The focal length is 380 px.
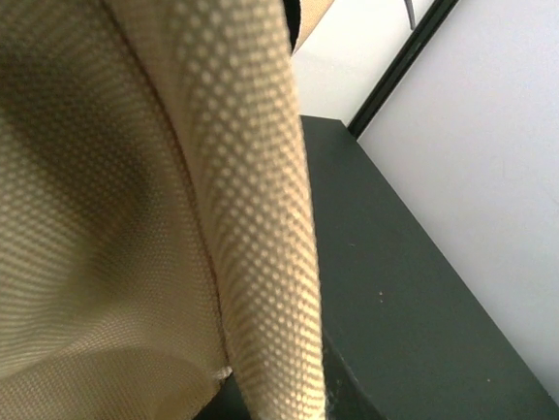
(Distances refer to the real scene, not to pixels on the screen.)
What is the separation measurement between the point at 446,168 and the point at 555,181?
196 mm

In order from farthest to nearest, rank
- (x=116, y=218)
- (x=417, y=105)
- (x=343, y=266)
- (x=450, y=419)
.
(x=417, y=105) > (x=343, y=266) > (x=450, y=419) > (x=116, y=218)

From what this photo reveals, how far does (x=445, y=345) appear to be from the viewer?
1.847ft

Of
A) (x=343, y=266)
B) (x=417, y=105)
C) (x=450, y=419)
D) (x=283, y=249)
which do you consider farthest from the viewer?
(x=417, y=105)

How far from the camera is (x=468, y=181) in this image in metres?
0.73

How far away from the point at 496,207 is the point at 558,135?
0.15 m

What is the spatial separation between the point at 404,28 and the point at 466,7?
11.8 cm

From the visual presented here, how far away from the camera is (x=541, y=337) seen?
0.64m

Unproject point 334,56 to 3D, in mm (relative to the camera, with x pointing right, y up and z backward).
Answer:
(110, 305, -755)

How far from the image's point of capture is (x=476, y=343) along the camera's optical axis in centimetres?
59.6

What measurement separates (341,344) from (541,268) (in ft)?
1.32

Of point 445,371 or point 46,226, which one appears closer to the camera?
point 46,226

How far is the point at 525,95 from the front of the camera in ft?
2.10

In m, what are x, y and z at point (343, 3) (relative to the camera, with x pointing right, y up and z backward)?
(0.113, 0.364, -0.665)

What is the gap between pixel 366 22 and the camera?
719 millimetres

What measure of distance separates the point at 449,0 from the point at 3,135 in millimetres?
857

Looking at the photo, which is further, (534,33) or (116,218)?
(534,33)

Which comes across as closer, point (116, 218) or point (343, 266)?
point (116, 218)

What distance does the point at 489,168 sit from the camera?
69.5cm

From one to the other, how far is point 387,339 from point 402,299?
9.2 centimetres

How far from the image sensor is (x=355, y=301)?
54.2cm

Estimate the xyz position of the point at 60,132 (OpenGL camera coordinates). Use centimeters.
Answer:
(-3.8, 1.3, -6.6)

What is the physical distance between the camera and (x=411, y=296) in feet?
1.98
